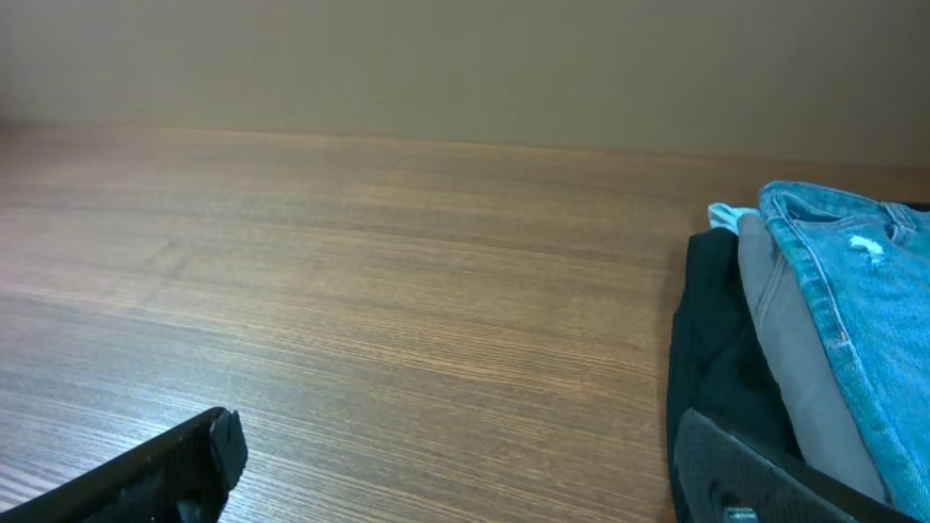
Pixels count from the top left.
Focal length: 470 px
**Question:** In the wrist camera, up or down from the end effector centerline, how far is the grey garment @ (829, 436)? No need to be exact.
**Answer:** down 10 centimetres

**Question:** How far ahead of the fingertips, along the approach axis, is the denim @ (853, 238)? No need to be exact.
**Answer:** 23 centimetres

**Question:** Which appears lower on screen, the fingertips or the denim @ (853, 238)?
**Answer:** the fingertips

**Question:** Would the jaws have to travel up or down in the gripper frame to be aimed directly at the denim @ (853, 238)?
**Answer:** down

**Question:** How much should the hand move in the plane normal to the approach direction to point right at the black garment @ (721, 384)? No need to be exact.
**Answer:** right 15 centimetres, down 11 centimetres

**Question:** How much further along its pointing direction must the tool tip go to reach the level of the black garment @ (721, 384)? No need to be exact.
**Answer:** 15 centimetres

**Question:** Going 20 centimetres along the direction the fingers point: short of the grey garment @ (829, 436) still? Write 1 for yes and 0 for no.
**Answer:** 0

